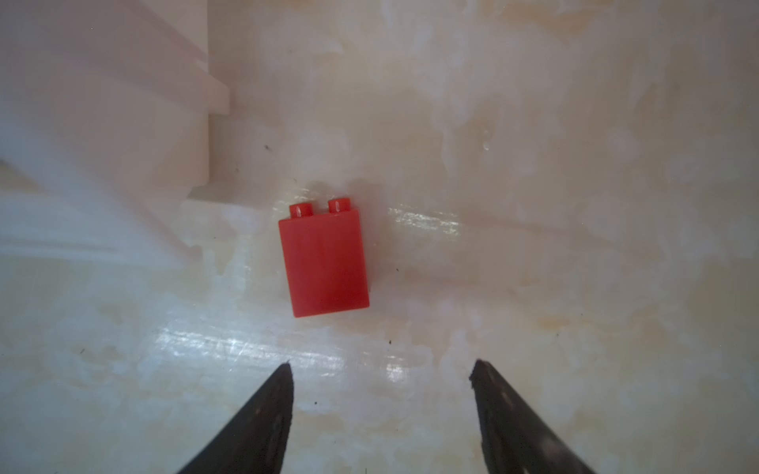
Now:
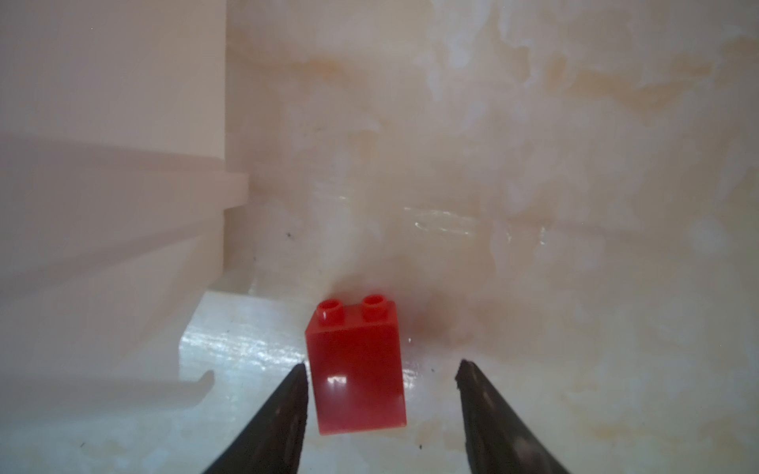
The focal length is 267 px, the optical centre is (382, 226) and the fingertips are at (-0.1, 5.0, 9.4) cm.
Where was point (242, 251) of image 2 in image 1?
[226, 163]
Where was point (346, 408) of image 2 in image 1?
[316, 291]
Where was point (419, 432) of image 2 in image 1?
[388, 329]
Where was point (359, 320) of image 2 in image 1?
[327, 212]
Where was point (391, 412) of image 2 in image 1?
[356, 295]
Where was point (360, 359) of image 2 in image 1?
[327, 246]
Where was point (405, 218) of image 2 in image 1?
[367, 130]
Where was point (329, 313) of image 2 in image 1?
[301, 209]
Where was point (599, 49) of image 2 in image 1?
out of view
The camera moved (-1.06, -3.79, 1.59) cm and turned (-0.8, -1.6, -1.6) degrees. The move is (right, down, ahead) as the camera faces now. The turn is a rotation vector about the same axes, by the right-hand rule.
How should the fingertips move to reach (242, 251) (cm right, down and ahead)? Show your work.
Same point in image 1: (226, 163)
Lens distortion: small
With the camera's turn undone = (226, 163) rotated by (0.8, 1.6, 1.6) degrees = (237, 156)
Shift in y = 156 - 251 = -95 px
Pixels from centre = 156 - 226 = -70 px
Depth = (focal length · move down - pixels from centre · move ahead) / shift = (267 · (-3.79) - (-70) · 1.59) / (-95) = (-1011.93 - (-111.3)) / (-95) = -900.63 / (-95) = 9.5 cm
Right of the camera = (x - centre x) · depth / focal length = (242 - 382) · 9.5 / 267 = -5.0 cm
Down from the camera = (y - centre y) · depth / focal length = (251 - 226) · 9.5 / 267 = 0.9 cm
Offset = (right, down, depth) - fingertips = (-5.0, 0.9, 9.5) - (-0.1, 5.0, 9.4) = (-4.9, -4.1, 0.1) cm
Between the fingers? no
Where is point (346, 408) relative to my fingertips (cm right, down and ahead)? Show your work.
Same point in image 1: (316, 291)
Lens distortion: small
With the camera's turn undone = (316, 291) rotated by (0.8, 1.6, 1.6) degrees = (322, 285)
Shift in y = 285 - 408 = -123 px
Pixels from centre = 285 - 226 = 59 px
Depth = (focal length · move down - pixels from centre · move ahead) / shift = (267 · (-3.79) - 59 · 1.59) / (-123) = (-1011.93 - 93.81) / (-123) = -1105.74 / (-123) = 9.0 cm
Right of the camera ≈ -1.2 cm
Down from the camera ≈ 5.8 cm
Offset = (right, down, depth) - fingertips = (-1.2, 5.8, 9.0) - (-0.1, 5.0, 9.4) = (-1.1, 0.8, -0.4) cm
Between the fingers? yes
